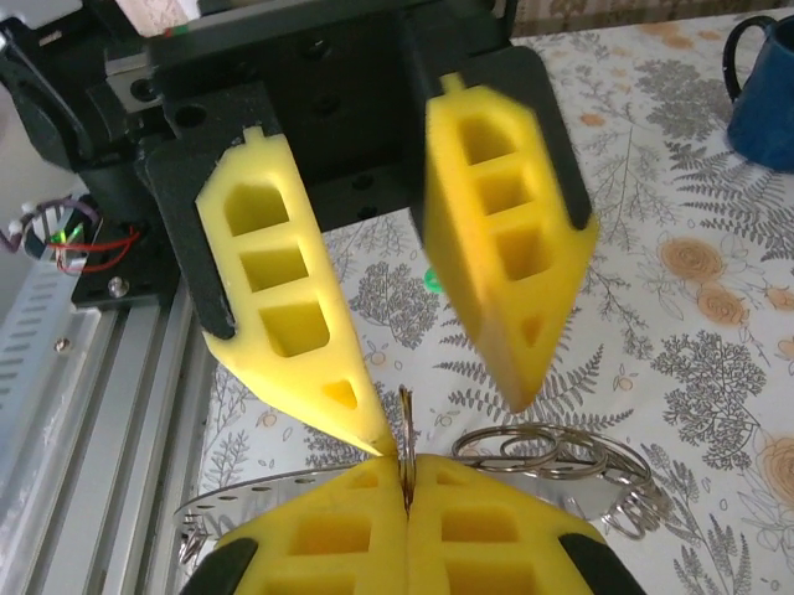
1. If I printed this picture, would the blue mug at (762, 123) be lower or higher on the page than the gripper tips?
higher
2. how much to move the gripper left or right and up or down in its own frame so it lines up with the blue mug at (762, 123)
274 millimeters to the right, 38 millimeters up
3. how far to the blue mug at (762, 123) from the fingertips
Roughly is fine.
roughly 417 millimeters
